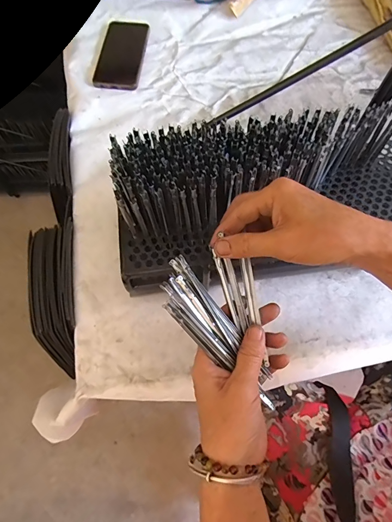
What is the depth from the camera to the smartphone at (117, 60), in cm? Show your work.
Edges: (128, 22), (113, 89)
Real span parallel to the image plane ≈ 12.5 cm
Apparent span = √((128 − 113)² + (89 − 22)²) = 69 px
Focal length ≈ 330 px
Depth = focal length × real span ÷ apparent span = 330 × 12.5 ÷ 69 = 59.8 cm
